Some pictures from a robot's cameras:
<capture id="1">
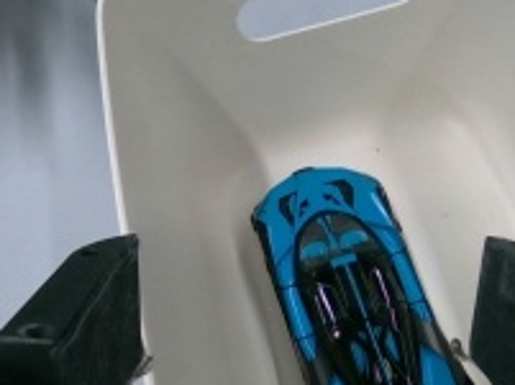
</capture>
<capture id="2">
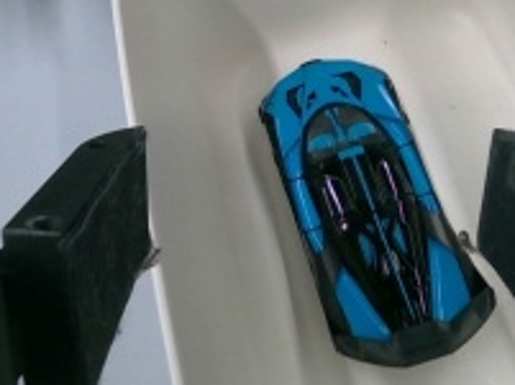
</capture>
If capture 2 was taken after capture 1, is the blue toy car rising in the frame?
yes
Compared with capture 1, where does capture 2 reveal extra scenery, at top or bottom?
bottom
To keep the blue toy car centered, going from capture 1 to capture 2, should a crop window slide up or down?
up
